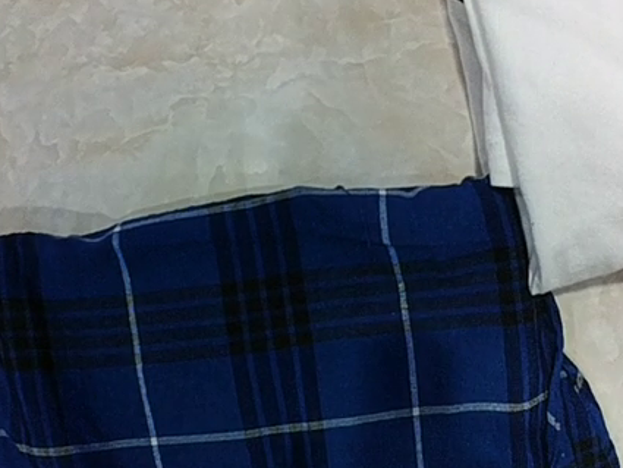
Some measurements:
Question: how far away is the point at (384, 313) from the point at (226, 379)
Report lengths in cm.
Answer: 7.7 cm

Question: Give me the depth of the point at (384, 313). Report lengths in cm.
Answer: 21.9 cm

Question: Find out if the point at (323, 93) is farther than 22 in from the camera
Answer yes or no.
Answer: No

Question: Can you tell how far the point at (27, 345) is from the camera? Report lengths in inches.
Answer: 8.3 in

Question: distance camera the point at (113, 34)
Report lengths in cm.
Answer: 25.5 cm

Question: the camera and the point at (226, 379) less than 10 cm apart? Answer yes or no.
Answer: No

